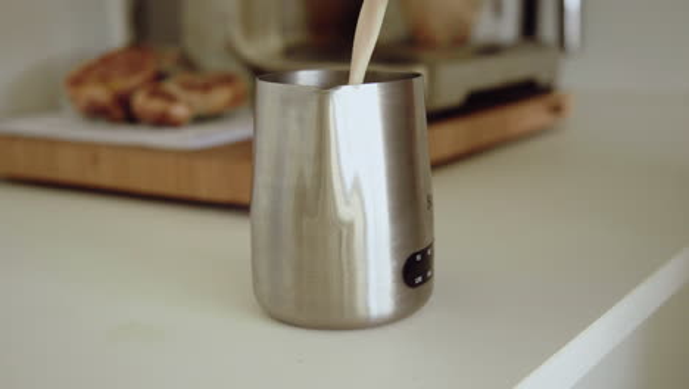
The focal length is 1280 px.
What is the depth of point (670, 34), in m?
1.238
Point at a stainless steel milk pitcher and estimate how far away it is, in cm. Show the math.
Location: (340, 198)
Edges: (337, 71), (343, 327)
Apparent size = sqrt((343 - 337)**2 + (327 - 71)**2) = 256 px
Physical size ~ 13.5 cm
Depth = focal length * physical size / apparent size = 1280 * 13.5 / 256 = 67.5 cm
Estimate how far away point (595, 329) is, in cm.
68.7
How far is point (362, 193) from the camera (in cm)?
67.0
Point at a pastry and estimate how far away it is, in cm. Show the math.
Location: (111, 81)
Edges: (74, 105), (155, 55)
Apparent size = sqrt((155 - 74)**2 + (105 - 55)**2) = 95 px
Physical size ~ 7.3 cm
Depth = focal length * physical size / apparent size = 1280 * 7.3 / 95 = 98.4 cm
